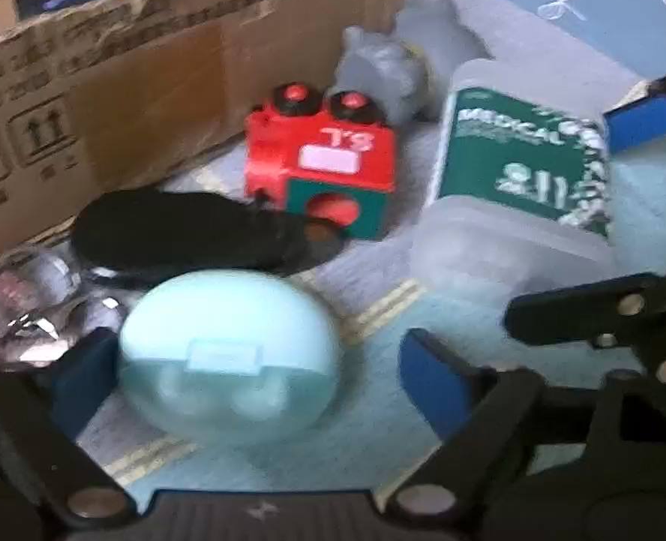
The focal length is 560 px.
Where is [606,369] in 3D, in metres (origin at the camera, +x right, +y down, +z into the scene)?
(0.092, 0.035, 0.170)

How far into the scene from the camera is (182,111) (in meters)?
0.180

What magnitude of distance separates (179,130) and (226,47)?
34 millimetres

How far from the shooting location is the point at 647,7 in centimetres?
61.7

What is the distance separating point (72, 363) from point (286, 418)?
54 millimetres

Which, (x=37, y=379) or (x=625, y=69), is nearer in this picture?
(x=37, y=379)

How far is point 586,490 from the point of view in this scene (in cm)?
6.6

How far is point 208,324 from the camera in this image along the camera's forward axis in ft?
0.460

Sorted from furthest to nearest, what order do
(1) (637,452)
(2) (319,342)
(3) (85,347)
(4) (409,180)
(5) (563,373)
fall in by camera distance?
(4) (409,180), (5) (563,373), (2) (319,342), (3) (85,347), (1) (637,452)

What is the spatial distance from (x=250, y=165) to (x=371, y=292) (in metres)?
0.057

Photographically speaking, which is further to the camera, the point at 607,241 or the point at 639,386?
the point at 607,241

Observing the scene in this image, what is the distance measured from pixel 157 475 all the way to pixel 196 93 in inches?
4.83

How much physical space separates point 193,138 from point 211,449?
110 millimetres

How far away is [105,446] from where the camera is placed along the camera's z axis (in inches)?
5.41

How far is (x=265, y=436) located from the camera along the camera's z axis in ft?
0.450

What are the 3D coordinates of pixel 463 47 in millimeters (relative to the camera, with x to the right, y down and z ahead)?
(55, -89, 211)

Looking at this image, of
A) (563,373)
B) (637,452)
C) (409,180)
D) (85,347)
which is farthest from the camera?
(409,180)

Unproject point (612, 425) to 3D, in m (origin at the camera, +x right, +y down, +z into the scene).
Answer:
(0.047, 0.026, 0.082)

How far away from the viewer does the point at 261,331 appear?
0.463 feet

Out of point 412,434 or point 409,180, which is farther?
point 409,180

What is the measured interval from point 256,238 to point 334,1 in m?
0.098

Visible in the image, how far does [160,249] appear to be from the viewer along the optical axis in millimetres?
165

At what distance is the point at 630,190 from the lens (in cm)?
22.5
